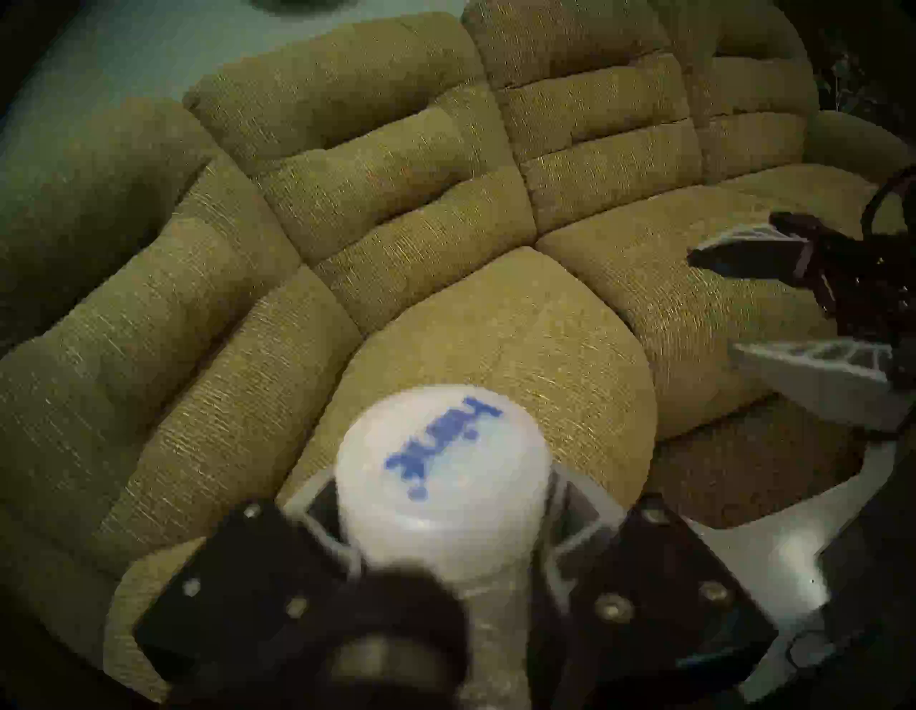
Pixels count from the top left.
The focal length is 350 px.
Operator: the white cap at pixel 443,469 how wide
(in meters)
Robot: about 0.051 m
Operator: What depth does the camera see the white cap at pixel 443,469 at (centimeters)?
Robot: about 7.9 cm
